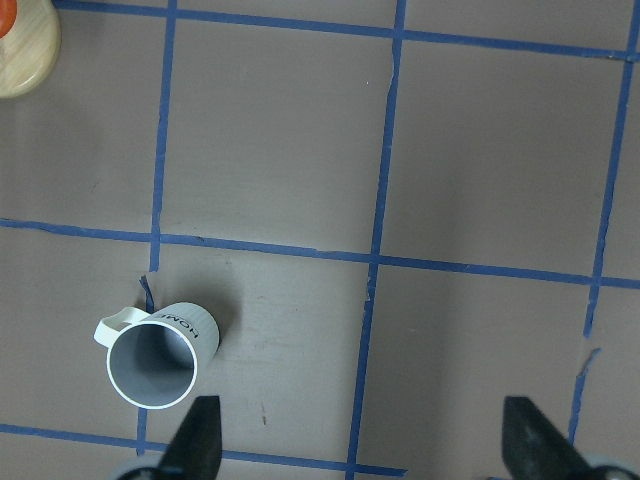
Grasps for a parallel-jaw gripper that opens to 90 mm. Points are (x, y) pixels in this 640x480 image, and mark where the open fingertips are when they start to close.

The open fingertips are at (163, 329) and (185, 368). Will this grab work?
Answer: No

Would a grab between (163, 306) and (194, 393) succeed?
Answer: Yes

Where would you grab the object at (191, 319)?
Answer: [[152, 308], [197, 389]]

